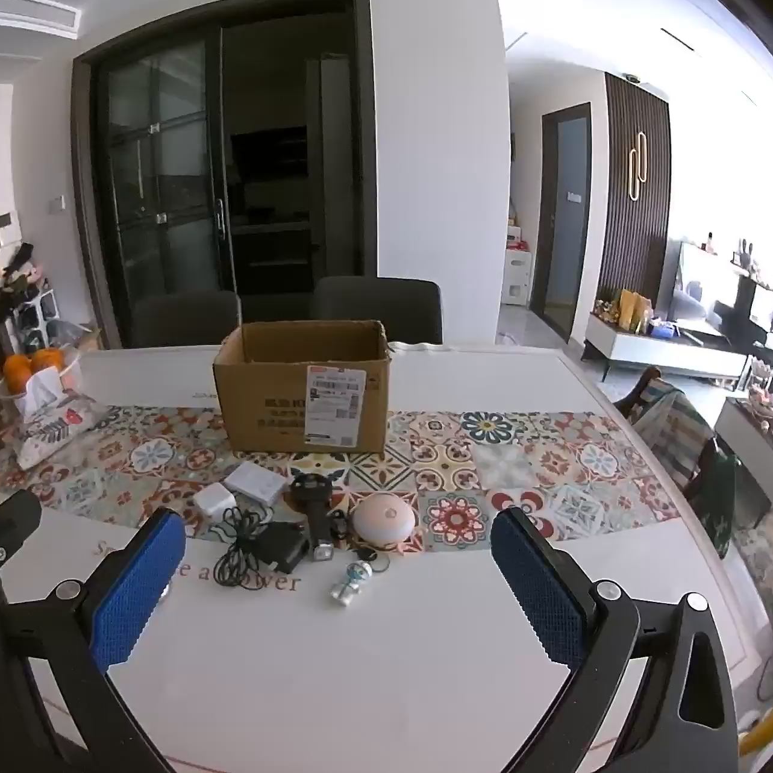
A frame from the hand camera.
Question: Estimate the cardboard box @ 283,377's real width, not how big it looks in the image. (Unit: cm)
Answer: Maybe 22.9 cm.

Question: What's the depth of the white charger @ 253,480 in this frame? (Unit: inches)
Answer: 19.0 in from the camera.

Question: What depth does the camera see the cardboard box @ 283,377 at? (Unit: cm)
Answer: Somewhere near 47.1 cm.

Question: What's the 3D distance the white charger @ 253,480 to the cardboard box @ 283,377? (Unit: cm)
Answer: I'd say 14.4 cm.

